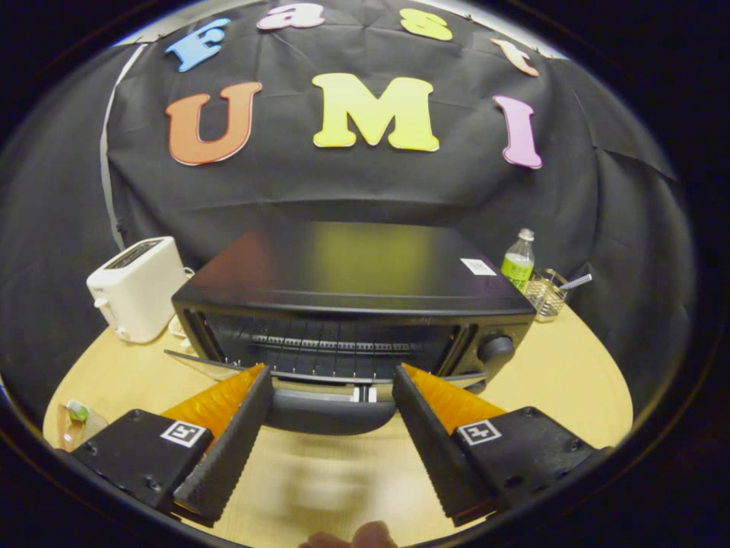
[INFO] depth to the glossy black toaster oven at <353, 304>: 6.9 in
[INFO] depth order the spot at <310, 243> vs the spot at <468, 133> - farther: The spot at <468, 133>
[INFO] camera range to the spot at <218, 185>: 21.2 in
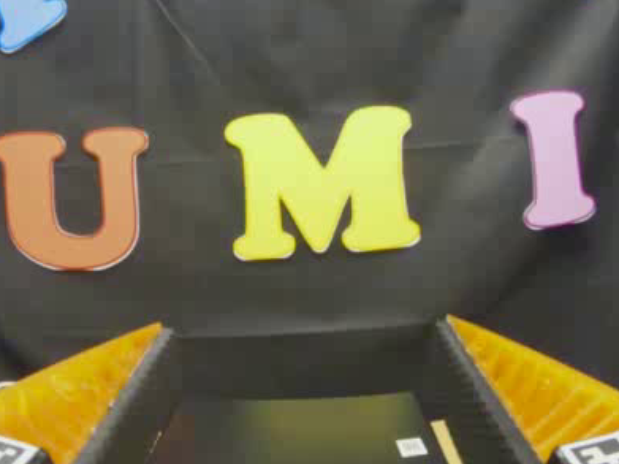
[INFO] depth to the small white sticker at <410, 447>: 21.4 in
[INFO] camera range to the spot at <152, 322>: 35.9 in
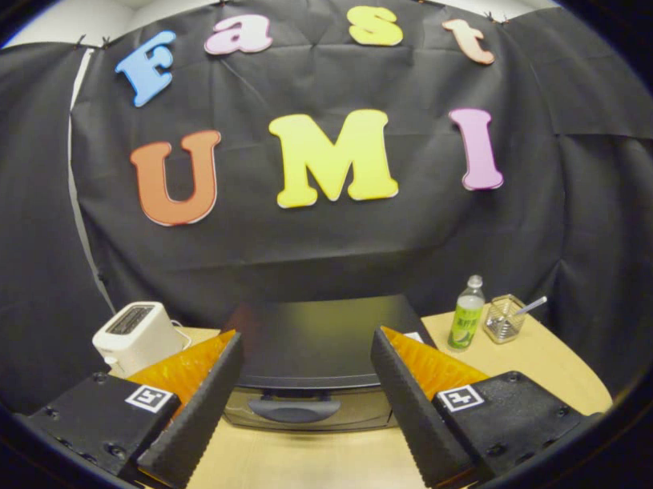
[INFO] depth to the white toaster at <136, 336>: 14.6 in
[INFO] camera range to the toaster oven at <312, 358>: 11.9 in
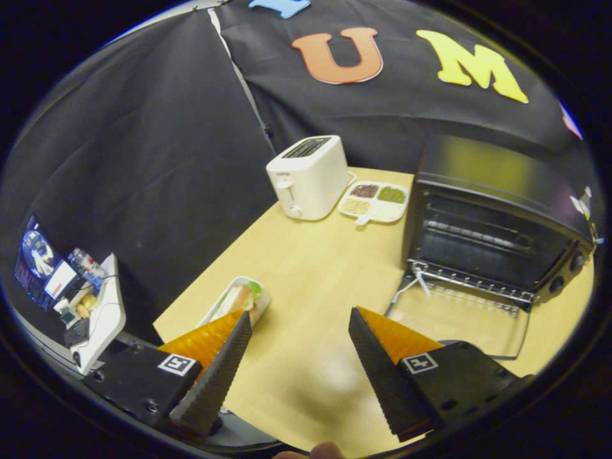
[INFO] depth to the spot at <176, 161>: 23.3 in
[INFO] camera range to the divided plate at <374, 203>: 19.0 in
